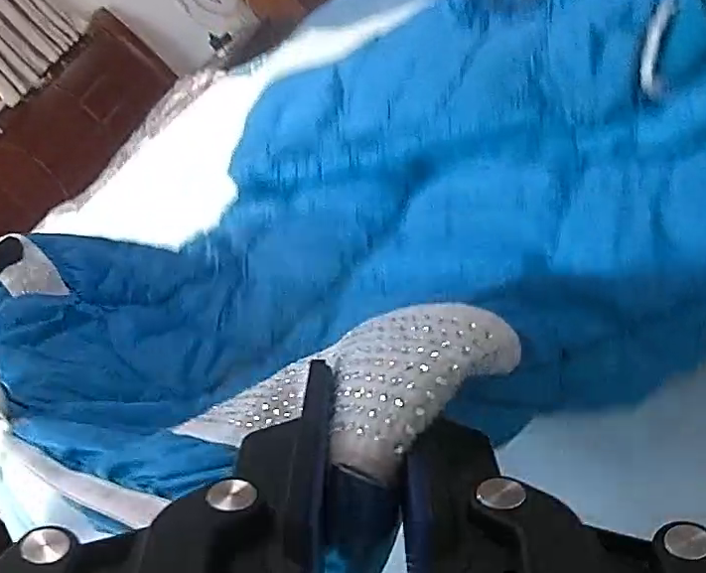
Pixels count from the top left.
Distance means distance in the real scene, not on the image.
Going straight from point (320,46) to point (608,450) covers 27 inches.
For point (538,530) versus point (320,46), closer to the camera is point (538,530).
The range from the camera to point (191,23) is 116 inches.
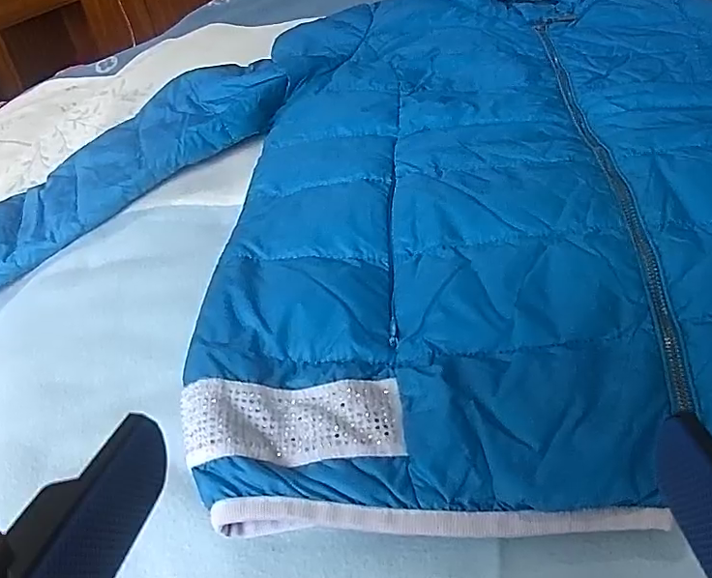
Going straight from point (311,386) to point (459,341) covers 3 inches.
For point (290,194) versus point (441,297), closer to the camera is point (441,297).
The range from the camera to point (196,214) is 16 inches.
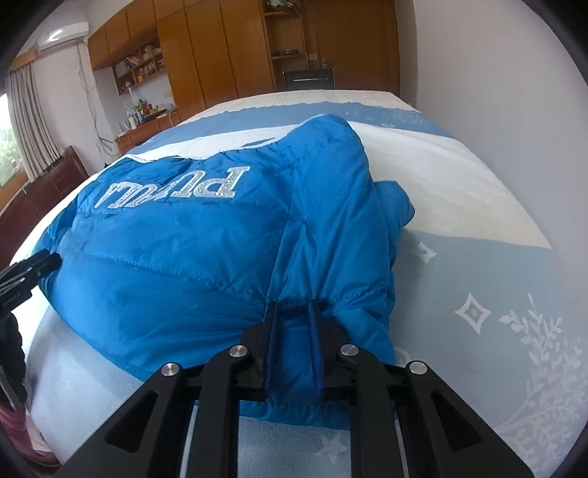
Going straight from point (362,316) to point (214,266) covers 4 inches.
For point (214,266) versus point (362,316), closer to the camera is point (362,316).
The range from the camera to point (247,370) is 3 inches.
